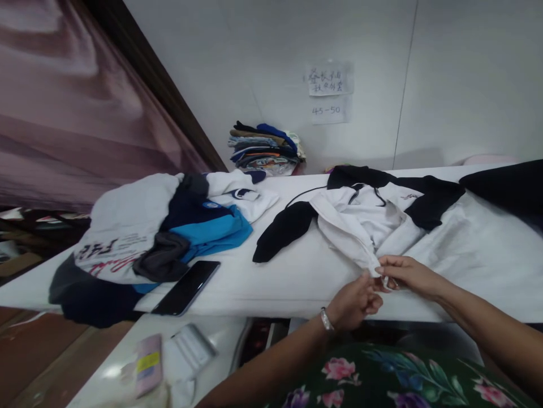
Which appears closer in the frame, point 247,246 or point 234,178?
point 247,246

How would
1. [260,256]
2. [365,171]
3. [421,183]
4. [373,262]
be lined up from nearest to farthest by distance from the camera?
[373,262], [260,256], [421,183], [365,171]

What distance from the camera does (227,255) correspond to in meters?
0.590

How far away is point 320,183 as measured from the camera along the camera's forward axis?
0.867m

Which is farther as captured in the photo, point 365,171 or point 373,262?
point 365,171

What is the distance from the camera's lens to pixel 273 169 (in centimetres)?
128.4

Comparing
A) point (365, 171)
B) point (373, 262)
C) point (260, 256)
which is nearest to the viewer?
point (373, 262)

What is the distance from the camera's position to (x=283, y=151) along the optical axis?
4.079 ft

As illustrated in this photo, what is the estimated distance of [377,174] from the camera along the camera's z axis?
746 mm

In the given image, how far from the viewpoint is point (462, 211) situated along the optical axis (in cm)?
38.4

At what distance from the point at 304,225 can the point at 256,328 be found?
47.0 centimetres

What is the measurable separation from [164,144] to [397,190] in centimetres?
186.8

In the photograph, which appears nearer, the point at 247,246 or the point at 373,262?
the point at 373,262

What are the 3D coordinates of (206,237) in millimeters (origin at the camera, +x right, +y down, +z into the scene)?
(-183, 134, 618)

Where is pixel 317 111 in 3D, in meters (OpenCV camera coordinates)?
(0.321, -0.874, 1.220)

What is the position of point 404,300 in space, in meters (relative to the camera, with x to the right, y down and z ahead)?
(0.253, 0.255, 0.283)

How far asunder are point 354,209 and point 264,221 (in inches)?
13.31

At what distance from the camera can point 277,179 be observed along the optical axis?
1.004 m

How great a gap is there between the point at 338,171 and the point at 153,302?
2.912 feet

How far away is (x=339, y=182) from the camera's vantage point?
78.5 cm

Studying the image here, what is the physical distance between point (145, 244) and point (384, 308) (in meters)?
0.643

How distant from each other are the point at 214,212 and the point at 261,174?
18.98 inches

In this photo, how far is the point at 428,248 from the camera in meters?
0.336
